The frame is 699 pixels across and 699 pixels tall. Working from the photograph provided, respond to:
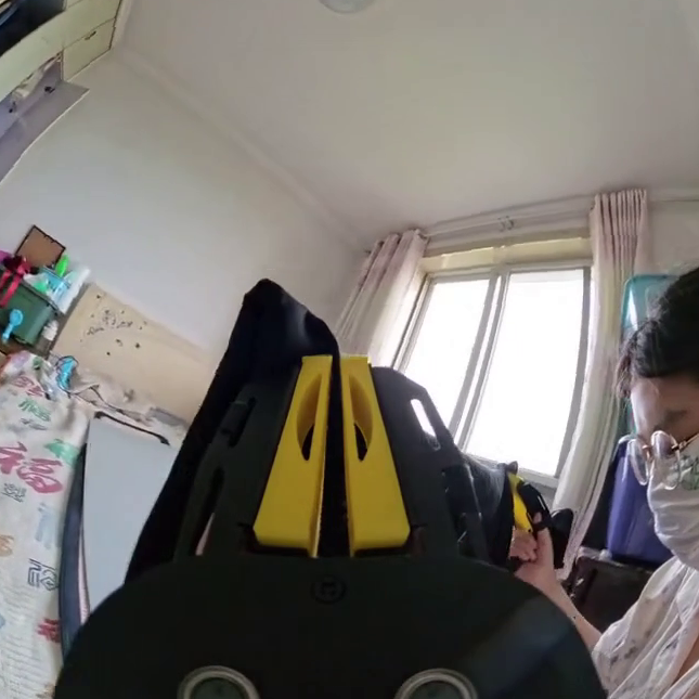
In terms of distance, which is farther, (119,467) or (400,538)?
(119,467)

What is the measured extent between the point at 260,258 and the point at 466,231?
2.41 m

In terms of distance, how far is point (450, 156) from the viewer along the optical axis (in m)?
2.57

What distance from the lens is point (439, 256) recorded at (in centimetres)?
341.6

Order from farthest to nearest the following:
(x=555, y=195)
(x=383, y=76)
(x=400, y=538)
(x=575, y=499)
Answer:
(x=555, y=195), (x=383, y=76), (x=575, y=499), (x=400, y=538)

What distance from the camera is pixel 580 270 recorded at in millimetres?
2465

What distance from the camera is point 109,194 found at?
213.3 cm

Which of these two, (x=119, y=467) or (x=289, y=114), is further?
(x=289, y=114)

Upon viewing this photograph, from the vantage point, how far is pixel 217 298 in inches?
116.70

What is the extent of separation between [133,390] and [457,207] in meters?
3.82

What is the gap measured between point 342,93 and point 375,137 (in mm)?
549

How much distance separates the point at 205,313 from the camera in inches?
113.47

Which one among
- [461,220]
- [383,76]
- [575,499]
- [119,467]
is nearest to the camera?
[119,467]

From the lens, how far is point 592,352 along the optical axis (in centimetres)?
182.0

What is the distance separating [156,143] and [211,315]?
6.554 ft

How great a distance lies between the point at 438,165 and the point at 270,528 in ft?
11.16

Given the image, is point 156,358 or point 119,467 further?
point 156,358

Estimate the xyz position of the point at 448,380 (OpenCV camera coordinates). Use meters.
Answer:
(0.970, 0.308, 2.906)

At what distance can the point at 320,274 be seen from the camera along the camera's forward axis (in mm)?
3862

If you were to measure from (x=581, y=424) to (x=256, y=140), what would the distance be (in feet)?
13.47

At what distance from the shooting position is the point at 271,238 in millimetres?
3385

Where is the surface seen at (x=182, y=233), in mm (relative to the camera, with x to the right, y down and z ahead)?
(-1682, -1177, 2683)

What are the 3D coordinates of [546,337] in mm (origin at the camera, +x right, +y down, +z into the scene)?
(1783, -106, 2436)
